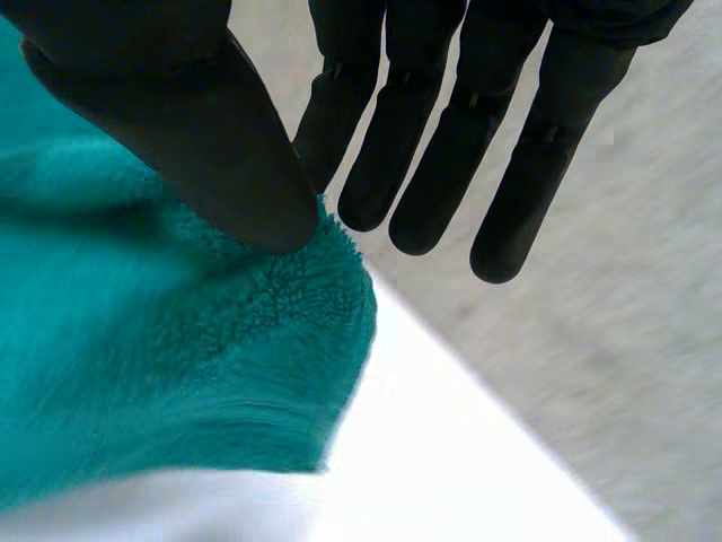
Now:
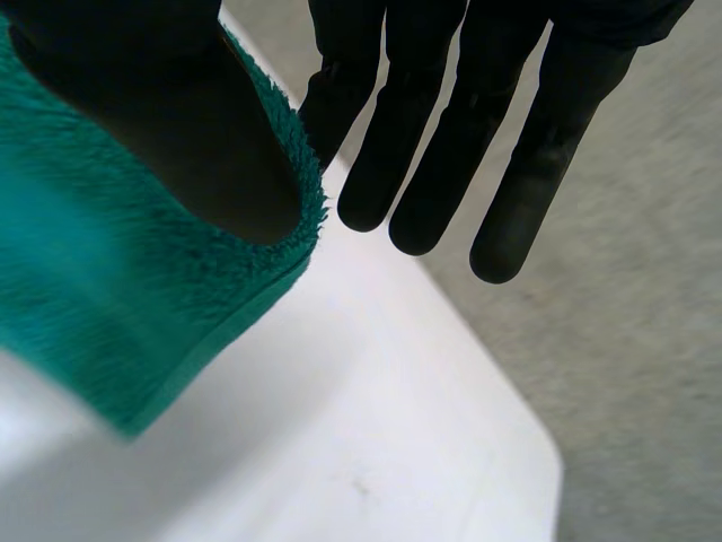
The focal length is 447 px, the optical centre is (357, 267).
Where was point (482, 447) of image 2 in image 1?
out of view
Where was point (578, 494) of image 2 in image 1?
out of view
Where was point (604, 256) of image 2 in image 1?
[652, 342]
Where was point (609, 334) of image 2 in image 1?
[678, 423]
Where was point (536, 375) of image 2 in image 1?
[608, 476]
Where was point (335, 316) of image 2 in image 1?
[397, 437]
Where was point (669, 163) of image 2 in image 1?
[695, 246]
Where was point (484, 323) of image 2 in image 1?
[541, 424]
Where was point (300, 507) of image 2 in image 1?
out of view
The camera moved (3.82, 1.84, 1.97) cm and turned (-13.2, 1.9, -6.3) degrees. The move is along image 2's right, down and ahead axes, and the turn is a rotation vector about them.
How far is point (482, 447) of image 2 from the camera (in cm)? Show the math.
Match in image 1: out of view, so can't triangulate
Depth ≈ 55.0 cm
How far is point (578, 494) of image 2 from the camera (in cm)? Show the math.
Match in image 1: out of view, so can't triangulate
Depth ≈ 71.3 cm
